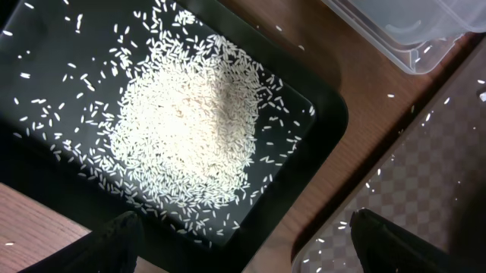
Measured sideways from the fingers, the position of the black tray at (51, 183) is 15.3 cm to the left.
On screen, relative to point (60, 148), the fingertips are lower.
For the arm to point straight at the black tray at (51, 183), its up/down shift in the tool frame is 4.5 cm down.
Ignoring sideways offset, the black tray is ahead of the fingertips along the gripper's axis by 8.6 cm.
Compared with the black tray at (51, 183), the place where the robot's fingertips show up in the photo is lower.
